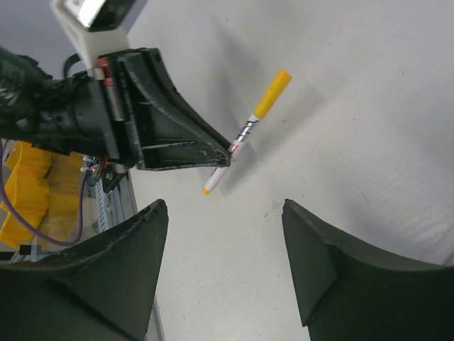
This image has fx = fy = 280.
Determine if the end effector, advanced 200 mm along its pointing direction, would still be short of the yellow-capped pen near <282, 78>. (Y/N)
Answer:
N.
